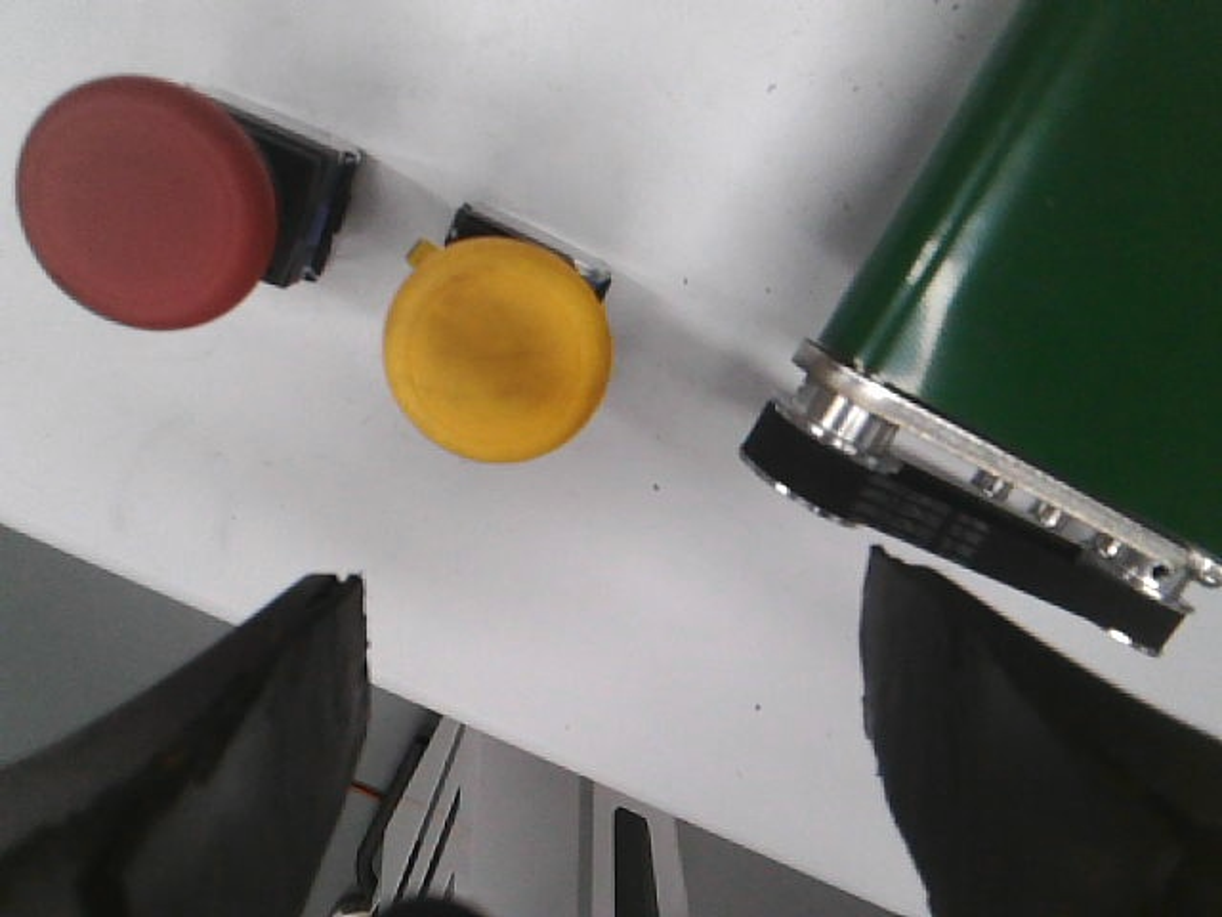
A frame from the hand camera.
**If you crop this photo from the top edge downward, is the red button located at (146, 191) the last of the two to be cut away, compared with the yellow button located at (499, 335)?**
no

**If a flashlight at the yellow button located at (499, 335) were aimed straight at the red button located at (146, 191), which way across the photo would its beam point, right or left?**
left

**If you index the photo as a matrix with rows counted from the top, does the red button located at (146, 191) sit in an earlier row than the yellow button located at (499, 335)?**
yes

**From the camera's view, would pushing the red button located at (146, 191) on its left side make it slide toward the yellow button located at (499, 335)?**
yes

